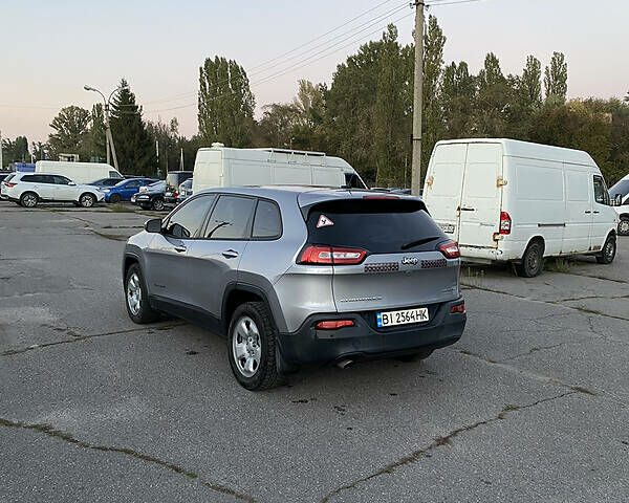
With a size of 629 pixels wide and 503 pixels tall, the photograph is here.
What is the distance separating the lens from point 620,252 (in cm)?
1658

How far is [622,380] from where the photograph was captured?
5309mm

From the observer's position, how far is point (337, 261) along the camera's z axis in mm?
4285

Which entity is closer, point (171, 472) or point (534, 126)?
point (171, 472)

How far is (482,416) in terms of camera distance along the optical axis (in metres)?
4.37

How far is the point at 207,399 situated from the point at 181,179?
27.7 metres

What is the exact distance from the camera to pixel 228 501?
3121 mm

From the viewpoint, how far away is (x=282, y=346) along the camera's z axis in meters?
4.40

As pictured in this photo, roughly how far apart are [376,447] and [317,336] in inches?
33.9

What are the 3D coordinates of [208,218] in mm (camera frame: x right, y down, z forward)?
(-1010, -313, 5656)

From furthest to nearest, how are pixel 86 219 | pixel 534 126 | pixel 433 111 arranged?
pixel 534 126
pixel 433 111
pixel 86 219

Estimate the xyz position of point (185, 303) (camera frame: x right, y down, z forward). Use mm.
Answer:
(-1245, 499, 5734)

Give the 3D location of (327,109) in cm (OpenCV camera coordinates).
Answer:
(145, -1574, 6606)

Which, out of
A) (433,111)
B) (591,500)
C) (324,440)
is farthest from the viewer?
(433,111)

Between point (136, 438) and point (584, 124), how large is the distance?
4594 centimetres

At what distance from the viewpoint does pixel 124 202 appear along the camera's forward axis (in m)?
37.3

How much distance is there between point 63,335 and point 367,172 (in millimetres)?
52994

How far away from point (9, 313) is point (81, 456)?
443 cm

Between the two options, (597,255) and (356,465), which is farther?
(597,255)

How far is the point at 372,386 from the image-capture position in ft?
16.3

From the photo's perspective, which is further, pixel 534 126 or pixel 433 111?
pixel 534 126

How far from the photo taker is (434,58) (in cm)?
3344

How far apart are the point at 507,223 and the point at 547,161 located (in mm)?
1820
